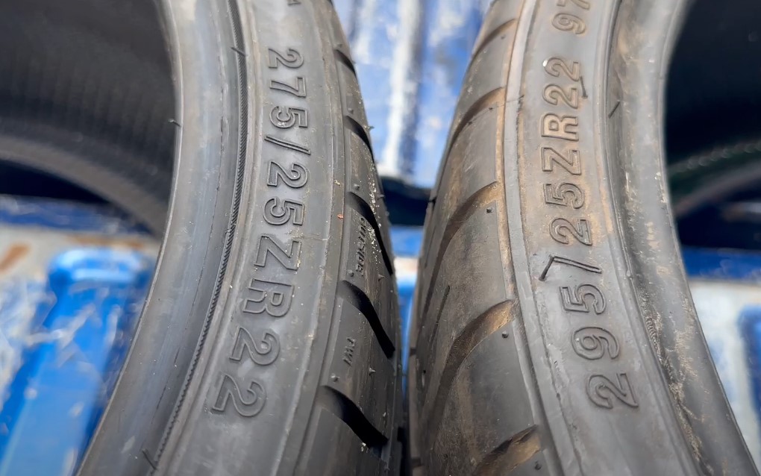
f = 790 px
viewer distance to the tread groove seen at (462, 352):
11.4 inches.
